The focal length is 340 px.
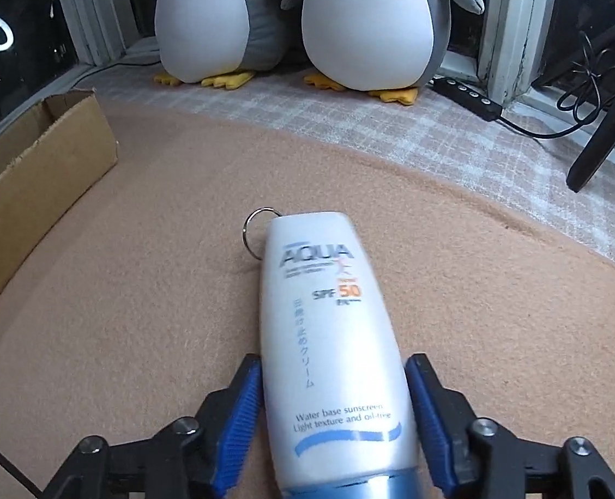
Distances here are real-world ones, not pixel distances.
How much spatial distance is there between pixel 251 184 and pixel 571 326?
0.19 metres

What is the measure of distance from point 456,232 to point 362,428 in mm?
114

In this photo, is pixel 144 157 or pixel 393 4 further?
pixel 144 157

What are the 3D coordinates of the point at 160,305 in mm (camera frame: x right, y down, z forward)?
(-72, 26, 150)

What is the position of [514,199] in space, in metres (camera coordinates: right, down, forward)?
(0.122, -0.032, 0.173)

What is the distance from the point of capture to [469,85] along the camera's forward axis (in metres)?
0.27

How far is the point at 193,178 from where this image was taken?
0.21m

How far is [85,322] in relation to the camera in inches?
5.83

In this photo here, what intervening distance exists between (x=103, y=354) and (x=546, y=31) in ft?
1.28

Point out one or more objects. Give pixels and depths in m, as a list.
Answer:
- tan felt tabletop (524, 333): 0.121 m

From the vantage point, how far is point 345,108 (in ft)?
0.83

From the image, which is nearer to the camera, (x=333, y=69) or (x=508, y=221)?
(x=508, y=221)

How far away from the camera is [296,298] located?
11.6 cm

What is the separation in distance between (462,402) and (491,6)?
30.8 centimetres

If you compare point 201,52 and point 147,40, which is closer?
point 201,52

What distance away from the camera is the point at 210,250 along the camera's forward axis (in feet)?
0.55

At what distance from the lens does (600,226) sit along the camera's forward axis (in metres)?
0.15

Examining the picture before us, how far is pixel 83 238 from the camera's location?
18.9cm
